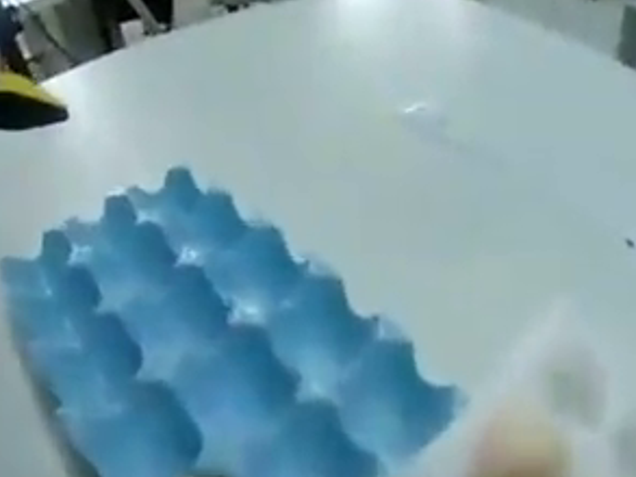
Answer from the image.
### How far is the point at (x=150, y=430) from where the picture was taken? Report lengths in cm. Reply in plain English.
From where the picture was taken, the point at (x=150, y=430) is about 16.8 cm away.

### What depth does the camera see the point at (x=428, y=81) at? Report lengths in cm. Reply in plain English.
In camera coordinates, the point at (x=428, y=81) has a depth of 49.8 cm.

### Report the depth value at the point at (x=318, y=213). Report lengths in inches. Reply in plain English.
Measured from the camera, the point at (x=318, y=213) is 12.4 in away.

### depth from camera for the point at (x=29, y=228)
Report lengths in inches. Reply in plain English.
The depth of the point at (x=29, y=228) is 12.1 in.

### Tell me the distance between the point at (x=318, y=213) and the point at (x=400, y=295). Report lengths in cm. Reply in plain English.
From the point at (x=318, y=213) to the point at (x=400, y=295) it is 8.7 cm.

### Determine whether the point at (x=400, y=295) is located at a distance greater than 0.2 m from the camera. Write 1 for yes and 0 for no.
1

